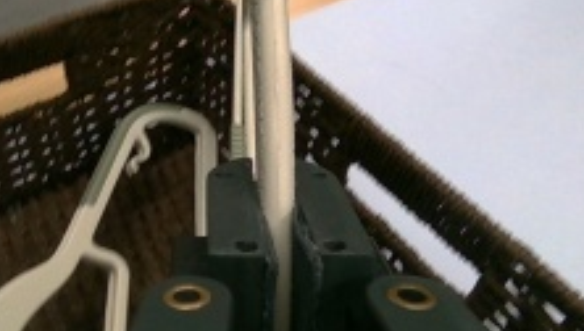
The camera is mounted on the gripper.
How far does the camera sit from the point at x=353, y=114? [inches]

10.5 in

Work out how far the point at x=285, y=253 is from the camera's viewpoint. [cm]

8.6 cm

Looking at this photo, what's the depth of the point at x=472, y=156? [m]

0.438 m

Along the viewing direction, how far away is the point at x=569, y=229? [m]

0.404 m

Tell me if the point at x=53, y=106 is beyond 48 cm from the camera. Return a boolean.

false

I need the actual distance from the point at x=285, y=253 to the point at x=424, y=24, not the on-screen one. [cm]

49.6 cm

